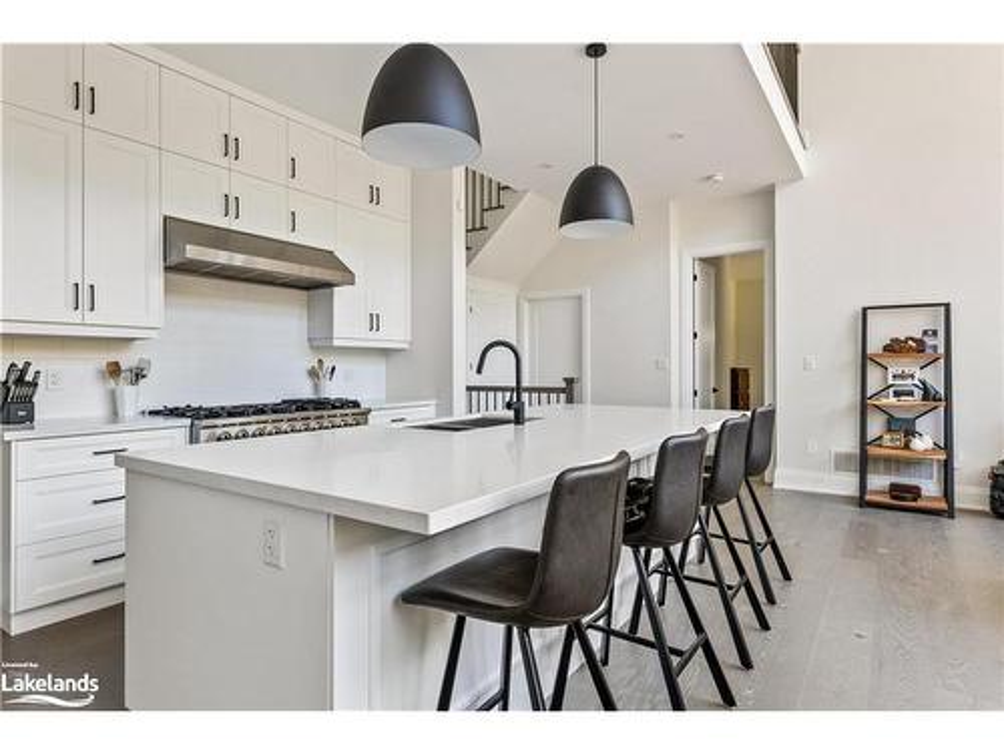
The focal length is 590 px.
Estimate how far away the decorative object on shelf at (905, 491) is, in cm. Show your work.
Edges: (888, 490), (922, 494)
Real span: about 26.8 cm
Span in pixels = sqrt((922 - 888)^2 + (494 - 490)^2) = 34 px
Distance = focal length * real span / span in pixels = 590 * 26.8 / 34 = 465.1 cm
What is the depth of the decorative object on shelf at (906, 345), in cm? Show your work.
Edges: (883, 345), (925, 345)
Real span: about 33.3 cm
Span in pixels = 925 - 883 = 42 px
Distance = focal length * real span / span in pixels = 590 * 33.3 / 42 = 467.8 cm
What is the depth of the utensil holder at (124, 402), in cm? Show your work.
Edges: (126, 384), (126, 420)
Real span: about 20.0 cm
Span in pixels = 420 - 384 = 36 px
Distance = focal length * real span / span in pixels = 590 * 20.0 / 36 = 327.8 cm
